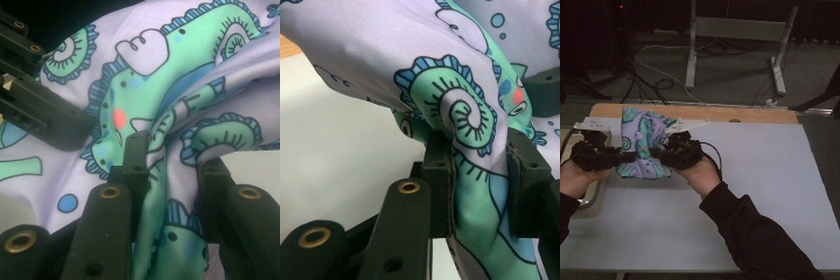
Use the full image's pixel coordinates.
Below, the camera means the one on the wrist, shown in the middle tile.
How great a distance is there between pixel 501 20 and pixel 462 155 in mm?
75

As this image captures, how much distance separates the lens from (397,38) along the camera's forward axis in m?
0.072

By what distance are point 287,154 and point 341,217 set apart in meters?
0.091

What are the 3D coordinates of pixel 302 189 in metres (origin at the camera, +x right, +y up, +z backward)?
(-0.116, -0.050, -0.270)

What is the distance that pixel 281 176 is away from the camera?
0.274m

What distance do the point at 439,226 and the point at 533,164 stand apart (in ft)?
0.114

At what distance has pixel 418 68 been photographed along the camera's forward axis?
0.072 metres

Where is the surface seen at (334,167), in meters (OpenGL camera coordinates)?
(-0.091, -0.029, -0.285)

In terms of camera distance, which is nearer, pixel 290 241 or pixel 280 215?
pixel 290 241

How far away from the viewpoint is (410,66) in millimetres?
72

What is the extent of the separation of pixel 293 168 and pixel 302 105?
0.271 ft

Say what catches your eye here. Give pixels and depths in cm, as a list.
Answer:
- cloth (379, 47): 7.1 cm

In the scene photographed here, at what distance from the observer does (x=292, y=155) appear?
287 mm

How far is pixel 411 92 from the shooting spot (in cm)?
7.5

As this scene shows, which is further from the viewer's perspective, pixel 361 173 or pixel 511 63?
pixel 361 173

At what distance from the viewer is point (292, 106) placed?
1.045 ft

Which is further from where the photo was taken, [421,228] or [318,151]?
[318,151]

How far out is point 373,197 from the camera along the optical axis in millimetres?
273
